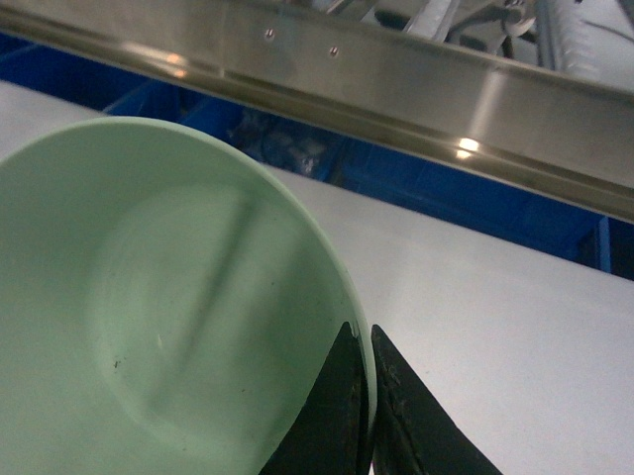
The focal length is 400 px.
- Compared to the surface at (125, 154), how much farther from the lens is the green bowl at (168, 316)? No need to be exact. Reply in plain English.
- 0.04 m behind.
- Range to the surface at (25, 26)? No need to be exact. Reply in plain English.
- Approximately 0.42 m.
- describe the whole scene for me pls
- A pale green bowl fills the left side of the view, close to the camera, with dark gripper fingers at its rim near the bottom. Under it is a plain white surface. Along the top there's a shiny metal rail with blue behind and below it, plus some metal parts at the upper right.
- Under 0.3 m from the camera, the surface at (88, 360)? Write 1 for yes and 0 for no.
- 1
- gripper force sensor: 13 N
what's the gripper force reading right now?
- The gripper force reads 13 N.
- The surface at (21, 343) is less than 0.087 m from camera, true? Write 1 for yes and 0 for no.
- 0
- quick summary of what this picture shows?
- A wrist-camera view of dark gripper fingers at the edge of a light green bowl over a white surface, with a metal rail in the background.
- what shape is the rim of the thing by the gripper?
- It's round.
